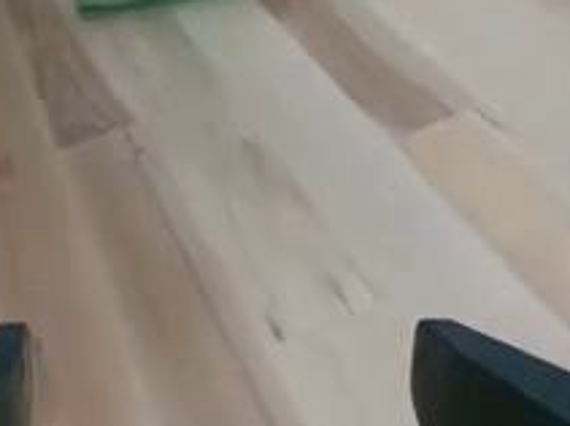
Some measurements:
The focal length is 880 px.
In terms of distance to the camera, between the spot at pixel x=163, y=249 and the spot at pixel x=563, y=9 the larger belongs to the spot at pixel x=563, y=9.
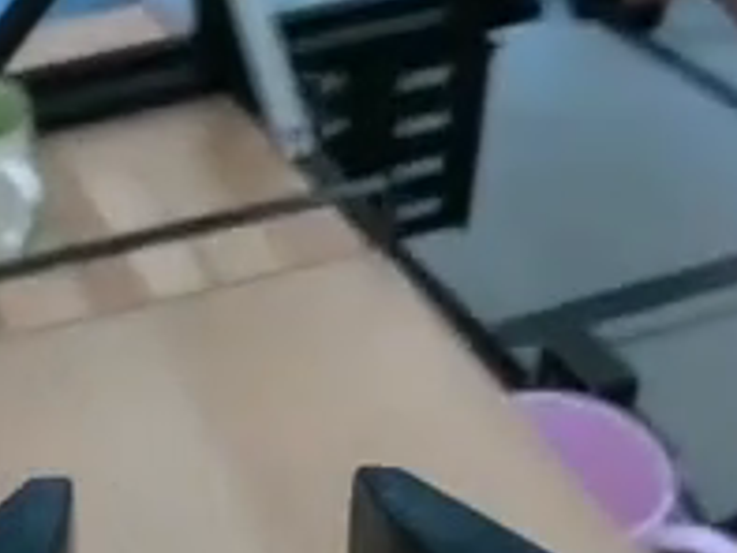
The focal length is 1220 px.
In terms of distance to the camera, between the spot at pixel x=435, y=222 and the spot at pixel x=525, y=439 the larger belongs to the spot at pixel x=435, y=222.
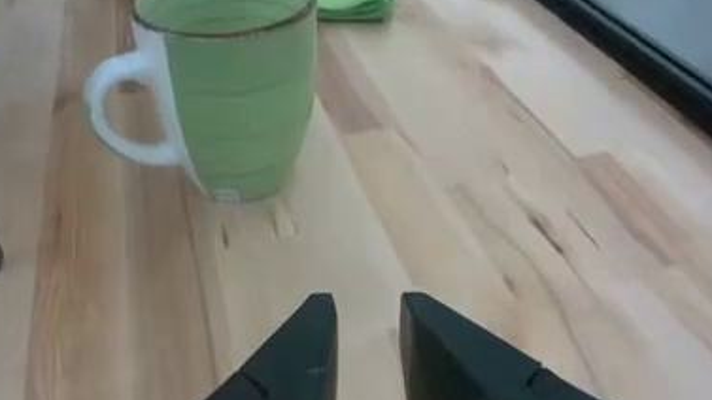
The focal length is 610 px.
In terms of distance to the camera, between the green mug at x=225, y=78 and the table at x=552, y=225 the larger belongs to the table.
